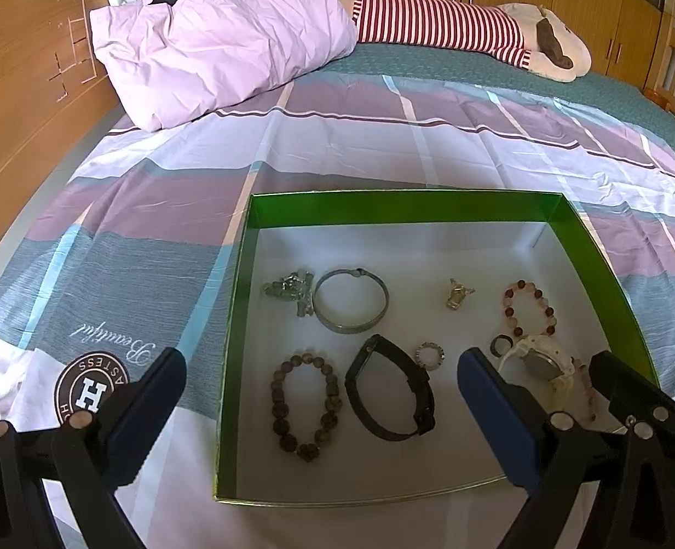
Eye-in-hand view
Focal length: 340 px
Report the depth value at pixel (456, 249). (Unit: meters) About 0.296 meters.
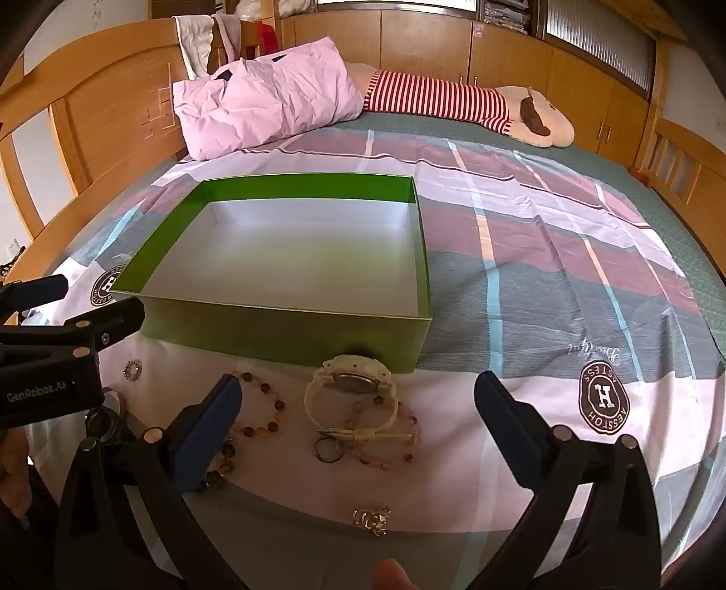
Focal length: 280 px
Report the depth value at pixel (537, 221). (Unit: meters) About 0.361 meters.
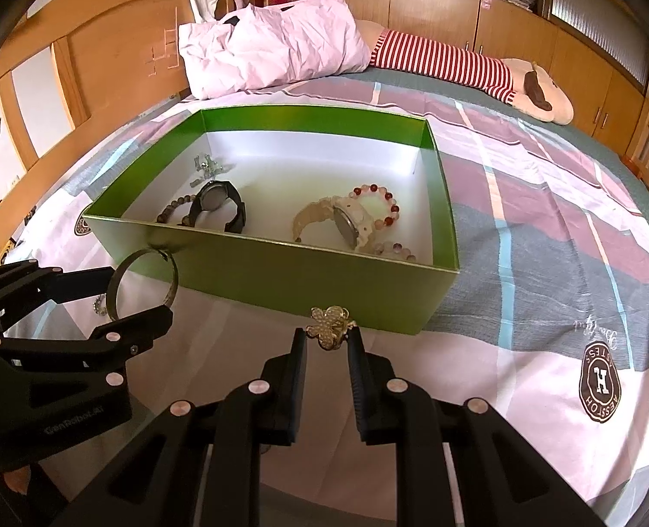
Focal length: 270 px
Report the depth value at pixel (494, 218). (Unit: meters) About 0.244 meters.
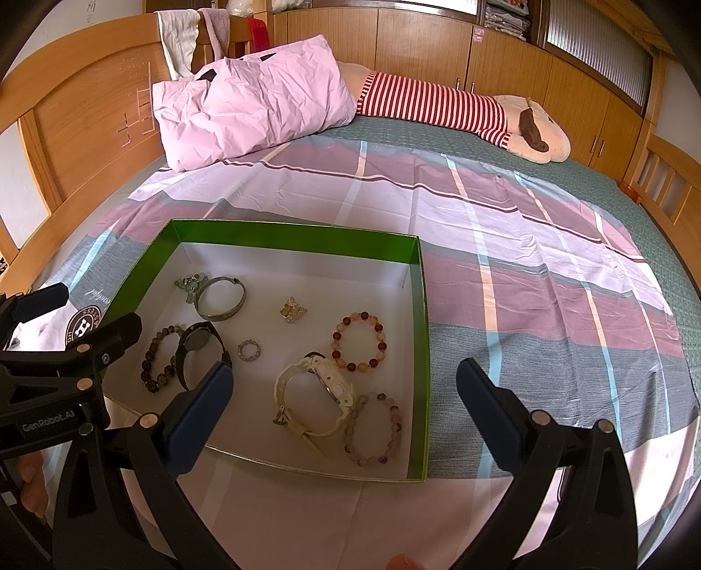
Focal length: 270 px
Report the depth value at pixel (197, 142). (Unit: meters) About 0.469 meters.
